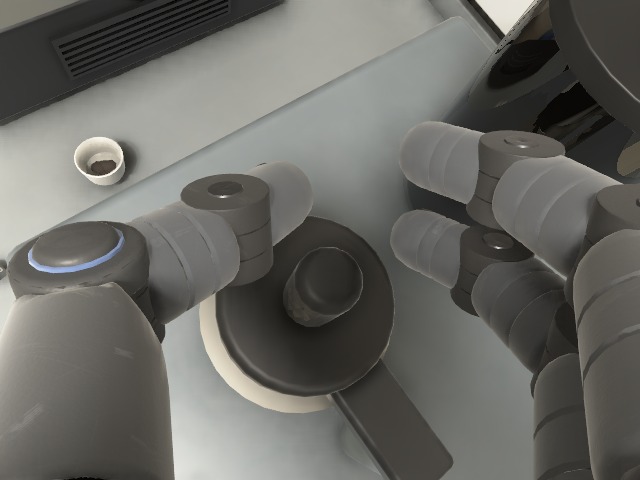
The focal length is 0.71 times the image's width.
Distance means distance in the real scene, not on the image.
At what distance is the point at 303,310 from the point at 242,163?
183 mm

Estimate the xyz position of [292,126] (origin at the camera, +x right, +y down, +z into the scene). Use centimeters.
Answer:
(-2.1, -8.6, 34.5)

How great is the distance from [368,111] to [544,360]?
0.941ft

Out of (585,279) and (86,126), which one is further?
(86,126)

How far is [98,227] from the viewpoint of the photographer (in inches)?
3.83

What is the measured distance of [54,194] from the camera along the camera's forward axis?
0.482 meters

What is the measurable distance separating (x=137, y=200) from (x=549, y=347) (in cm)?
27.1

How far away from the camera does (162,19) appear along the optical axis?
19.61 inches

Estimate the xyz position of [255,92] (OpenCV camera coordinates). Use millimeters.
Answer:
(-80, -183, 566)

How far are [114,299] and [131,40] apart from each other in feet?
1.624

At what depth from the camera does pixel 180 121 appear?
21.07 inches

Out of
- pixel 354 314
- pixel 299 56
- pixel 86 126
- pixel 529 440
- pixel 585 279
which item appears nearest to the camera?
pixel 585 279

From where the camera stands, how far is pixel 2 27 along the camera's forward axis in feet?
1.294

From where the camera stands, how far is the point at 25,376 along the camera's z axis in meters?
0.066

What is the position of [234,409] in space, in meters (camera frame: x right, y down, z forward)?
(-0.052, 0.104, 0.279)

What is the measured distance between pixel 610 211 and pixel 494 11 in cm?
58.0

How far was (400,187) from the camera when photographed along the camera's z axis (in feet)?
1.142

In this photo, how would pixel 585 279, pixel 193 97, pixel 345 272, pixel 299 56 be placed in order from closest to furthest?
1. pixel 585 279
2. pixel 345 272
3. pixel 193 97
4. pixel 299 56

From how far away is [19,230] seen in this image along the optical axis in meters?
0.465

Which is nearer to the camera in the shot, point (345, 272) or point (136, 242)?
point (136, 242)

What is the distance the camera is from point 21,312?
8.0 cm

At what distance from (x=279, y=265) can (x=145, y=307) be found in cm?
11.0

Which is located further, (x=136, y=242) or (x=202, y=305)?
(x=202, y=305)
